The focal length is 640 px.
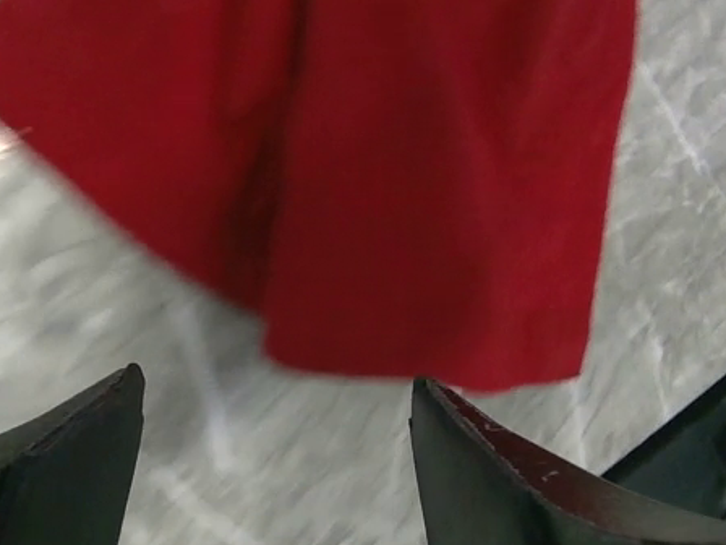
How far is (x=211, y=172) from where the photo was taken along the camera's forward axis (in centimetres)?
17.3

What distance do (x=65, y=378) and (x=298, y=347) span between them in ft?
0.236

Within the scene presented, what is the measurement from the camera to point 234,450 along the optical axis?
0.205 meters

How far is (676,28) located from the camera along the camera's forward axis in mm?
219

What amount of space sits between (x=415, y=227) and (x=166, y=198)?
0.071 m

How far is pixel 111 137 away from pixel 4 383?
0.082 metres

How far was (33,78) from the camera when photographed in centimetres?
15.0

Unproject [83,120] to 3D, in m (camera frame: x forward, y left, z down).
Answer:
(0.158, 0.072, -0.039)

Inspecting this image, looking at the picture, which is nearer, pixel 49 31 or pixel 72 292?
pixel 49 31

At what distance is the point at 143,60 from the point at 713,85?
0.611 ft

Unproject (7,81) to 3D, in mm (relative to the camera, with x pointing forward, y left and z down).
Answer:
(147, 86, -46)

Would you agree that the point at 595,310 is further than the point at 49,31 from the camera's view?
Yes

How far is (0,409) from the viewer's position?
0.179 metres

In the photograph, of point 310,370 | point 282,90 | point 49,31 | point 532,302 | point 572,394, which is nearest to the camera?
point 49,31

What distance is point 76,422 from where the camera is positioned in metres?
0.102

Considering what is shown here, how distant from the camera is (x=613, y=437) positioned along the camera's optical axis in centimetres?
25.0

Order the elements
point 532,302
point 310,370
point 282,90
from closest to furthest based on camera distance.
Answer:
point 282,90, point 310,370, point 532,302

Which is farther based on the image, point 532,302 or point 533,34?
point 532,302

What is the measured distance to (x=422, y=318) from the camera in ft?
0.639

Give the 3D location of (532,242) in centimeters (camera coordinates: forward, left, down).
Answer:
(21.2, -5.4, -0.9)

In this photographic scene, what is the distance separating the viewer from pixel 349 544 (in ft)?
0.742

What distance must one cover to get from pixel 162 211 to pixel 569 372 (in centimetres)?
15.0

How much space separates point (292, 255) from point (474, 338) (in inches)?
2.46
